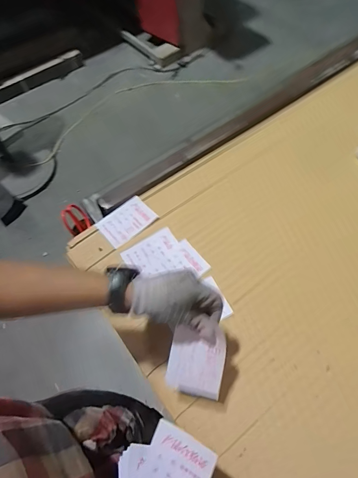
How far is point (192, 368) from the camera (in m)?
0.427
